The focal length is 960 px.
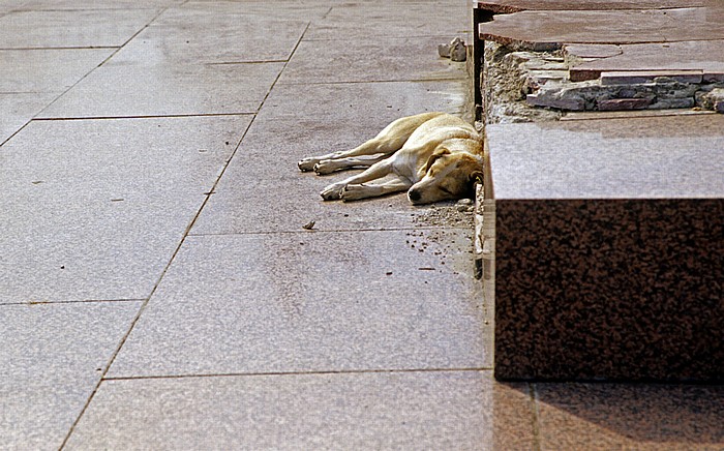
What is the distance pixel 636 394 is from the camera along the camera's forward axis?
368 cm

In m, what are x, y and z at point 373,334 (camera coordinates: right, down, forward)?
(0.05, 0.48, 4.24)

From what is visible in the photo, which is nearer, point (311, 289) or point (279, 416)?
point (279, 416)

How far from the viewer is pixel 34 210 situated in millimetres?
6090

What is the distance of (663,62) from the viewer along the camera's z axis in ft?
16.6

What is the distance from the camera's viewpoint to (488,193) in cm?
400

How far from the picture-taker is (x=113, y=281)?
495cm

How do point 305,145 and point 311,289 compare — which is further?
point 305,145

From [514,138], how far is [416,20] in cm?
825

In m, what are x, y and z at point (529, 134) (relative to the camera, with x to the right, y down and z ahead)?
(0.75, -0.41, 4.32)

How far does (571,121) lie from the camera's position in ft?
14.8

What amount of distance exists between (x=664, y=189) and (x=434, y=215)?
2.23 m

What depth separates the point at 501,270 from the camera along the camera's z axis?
11.9 feet

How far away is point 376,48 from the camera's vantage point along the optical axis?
10602 millimetres

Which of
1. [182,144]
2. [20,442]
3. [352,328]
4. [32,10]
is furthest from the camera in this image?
[32,10]

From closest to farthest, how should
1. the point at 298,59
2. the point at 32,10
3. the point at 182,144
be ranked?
the point at 182,144 → the point at 298,59 → the point at 32,10

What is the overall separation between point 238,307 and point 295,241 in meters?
0.90

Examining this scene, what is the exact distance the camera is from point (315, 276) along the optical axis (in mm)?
4883

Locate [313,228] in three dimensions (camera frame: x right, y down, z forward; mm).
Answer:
(-278, 15, 5555)

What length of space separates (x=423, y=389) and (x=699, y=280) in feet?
3.69

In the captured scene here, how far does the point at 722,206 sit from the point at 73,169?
15.8 ft

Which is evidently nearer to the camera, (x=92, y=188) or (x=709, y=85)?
(x=709, y=85)

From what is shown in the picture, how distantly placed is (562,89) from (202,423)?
2413 millimetres
